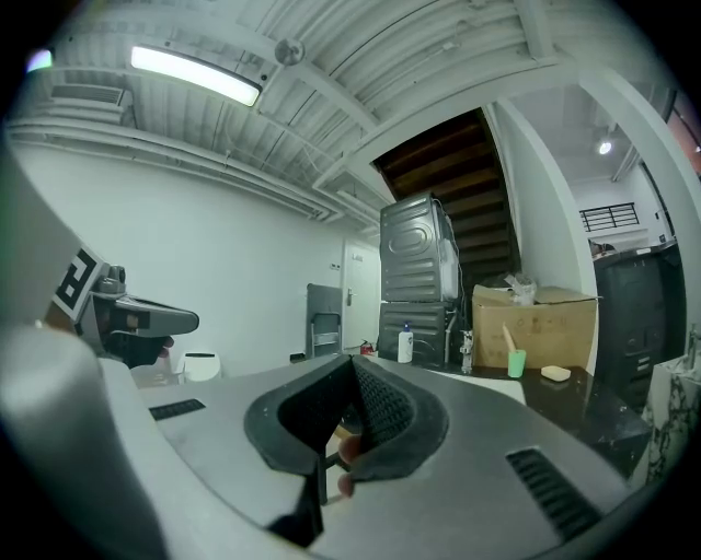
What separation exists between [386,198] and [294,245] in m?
1.555

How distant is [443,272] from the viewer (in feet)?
3.397

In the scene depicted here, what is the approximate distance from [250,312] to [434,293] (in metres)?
2.029

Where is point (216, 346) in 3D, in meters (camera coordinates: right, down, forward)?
(-1.548, 0.837, 1.501)

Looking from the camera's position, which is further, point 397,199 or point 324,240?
point 324,240

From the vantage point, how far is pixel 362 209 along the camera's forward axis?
2.641m

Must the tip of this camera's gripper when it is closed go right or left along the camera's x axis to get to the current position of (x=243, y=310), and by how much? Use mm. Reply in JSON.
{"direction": "left", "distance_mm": 1318}

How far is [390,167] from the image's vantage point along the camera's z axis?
5.761ft

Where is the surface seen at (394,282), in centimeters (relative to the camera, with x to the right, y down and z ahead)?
(33.5, 7.3, 125.7)

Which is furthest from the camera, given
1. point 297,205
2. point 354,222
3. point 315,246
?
point 354,222

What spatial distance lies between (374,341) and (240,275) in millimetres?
2836

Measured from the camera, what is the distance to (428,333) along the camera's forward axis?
3.295 feet

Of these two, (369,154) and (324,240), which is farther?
(324,240)

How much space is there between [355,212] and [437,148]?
1681mm

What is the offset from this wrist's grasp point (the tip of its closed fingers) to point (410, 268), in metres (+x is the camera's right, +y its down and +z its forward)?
(0.440, -0.088, 1.079)

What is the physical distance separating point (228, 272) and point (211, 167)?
127.2cm

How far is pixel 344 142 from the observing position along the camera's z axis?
5.441 feet

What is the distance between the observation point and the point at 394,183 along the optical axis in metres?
1.929

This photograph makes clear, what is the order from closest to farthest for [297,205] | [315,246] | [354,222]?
[297,205], [315,246], [354,222]

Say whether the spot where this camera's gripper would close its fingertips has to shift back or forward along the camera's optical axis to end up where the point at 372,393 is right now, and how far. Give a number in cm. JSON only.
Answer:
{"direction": "back", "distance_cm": 2.4}

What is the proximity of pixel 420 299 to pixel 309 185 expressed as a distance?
2207mm

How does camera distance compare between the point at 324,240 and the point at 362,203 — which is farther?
the point at 324,240

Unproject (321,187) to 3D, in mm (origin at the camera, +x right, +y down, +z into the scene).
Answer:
(-403, -1151, 2064)

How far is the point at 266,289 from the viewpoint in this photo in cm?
206.0

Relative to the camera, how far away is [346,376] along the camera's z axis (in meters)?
0.098

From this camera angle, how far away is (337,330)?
8.315 ft

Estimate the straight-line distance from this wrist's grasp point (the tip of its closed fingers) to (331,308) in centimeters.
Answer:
248.8
